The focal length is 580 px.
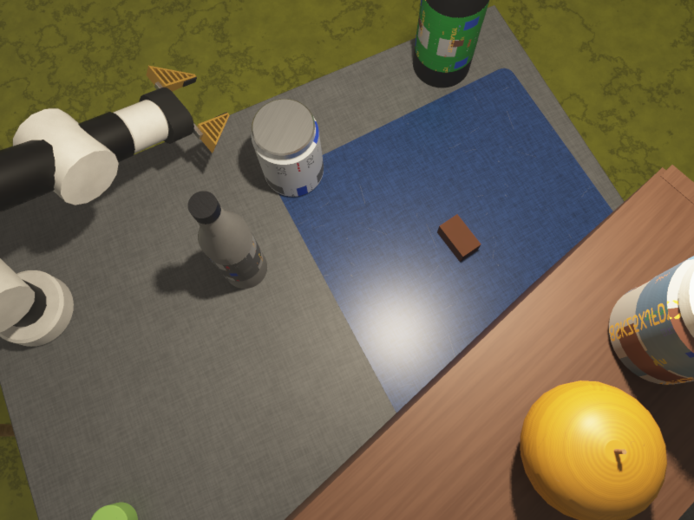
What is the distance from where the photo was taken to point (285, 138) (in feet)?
2.374

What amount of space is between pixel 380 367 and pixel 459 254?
18.6cm

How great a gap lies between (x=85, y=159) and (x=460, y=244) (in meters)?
0.470

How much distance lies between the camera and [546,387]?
1.307ft

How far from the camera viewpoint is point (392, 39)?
1.967m

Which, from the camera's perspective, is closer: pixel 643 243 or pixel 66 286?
pixel 643 243

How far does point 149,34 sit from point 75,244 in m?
1.422

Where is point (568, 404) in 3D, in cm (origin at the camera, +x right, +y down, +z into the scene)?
(12.7, 8.3, 33.4)

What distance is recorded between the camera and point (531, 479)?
1.137 ft

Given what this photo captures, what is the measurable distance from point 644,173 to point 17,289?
1.750 metres

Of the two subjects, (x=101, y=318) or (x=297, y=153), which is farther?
(x=101, y=318)

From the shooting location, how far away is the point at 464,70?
2.829ft

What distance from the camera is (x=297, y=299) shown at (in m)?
0.796

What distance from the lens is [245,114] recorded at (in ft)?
2.889

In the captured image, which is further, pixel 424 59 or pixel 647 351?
pixel 424 59

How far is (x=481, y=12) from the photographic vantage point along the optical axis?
74.4 cm

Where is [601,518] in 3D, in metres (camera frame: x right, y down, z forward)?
(0.141, 0.144, 0.323)

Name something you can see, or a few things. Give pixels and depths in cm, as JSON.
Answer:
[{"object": "bottle", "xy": [227, 242], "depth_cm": 64.9}, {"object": "block", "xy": [458, 237], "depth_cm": 78.7}, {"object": "jar", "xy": [288, 146], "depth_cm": 72.0}]
